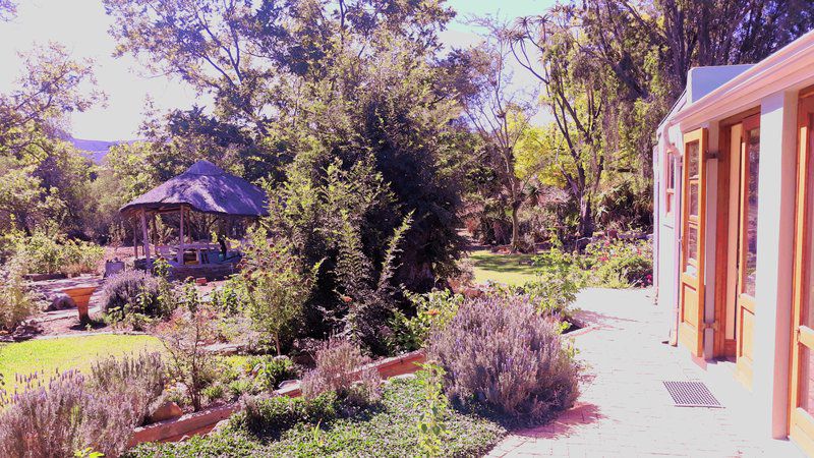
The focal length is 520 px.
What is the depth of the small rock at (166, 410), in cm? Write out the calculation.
Endpoints: (149, 419), (183, 412)
Real span ≈ 29.9 cm
Span in the image = sqrt((183 - 149)^2 + (419 - 412)^2) = 35 px
Distance from the camera = focal length * real span / span in the image = 520 * 29.9 / 35 = 444.2 cm
